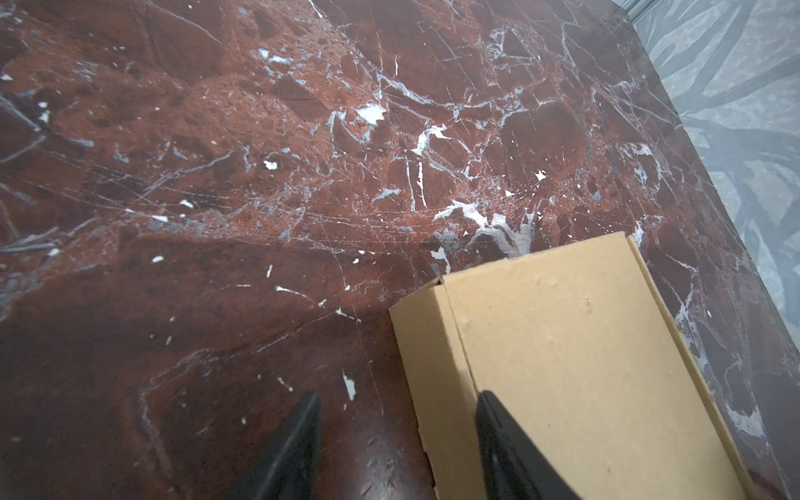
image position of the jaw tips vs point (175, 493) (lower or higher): higher
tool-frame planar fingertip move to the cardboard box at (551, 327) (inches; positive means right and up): 3, 0
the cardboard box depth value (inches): 5
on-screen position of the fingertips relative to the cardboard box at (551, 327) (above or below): below
